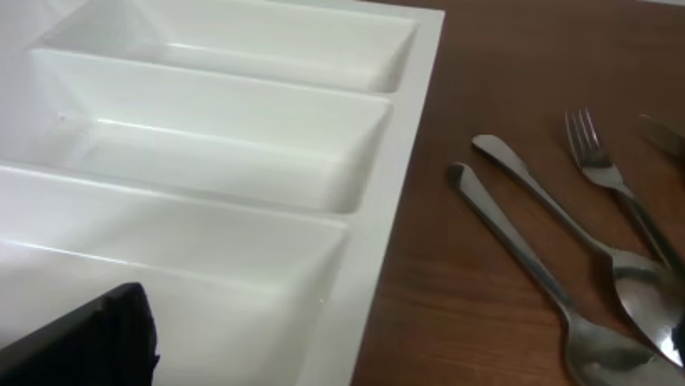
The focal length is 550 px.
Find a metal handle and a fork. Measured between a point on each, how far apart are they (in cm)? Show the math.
Metal handle: at (467, 184), depth ≈ 35.0 cm
Fork: at (598, 167), depth ≈ 37.0 cm
Difference in the image plane ≈ 9.1 cm
Depth difference = 37.0 − 35.0 = 2.0 cm
Distance = √(difference in the image plane² + depth difference²) = √(9.1² + 2.0²) = 9.3 cm
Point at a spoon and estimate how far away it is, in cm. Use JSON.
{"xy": [631, 381], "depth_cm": 25.3}
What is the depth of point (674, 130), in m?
0.41
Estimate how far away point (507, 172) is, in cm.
36.4
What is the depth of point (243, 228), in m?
0.26
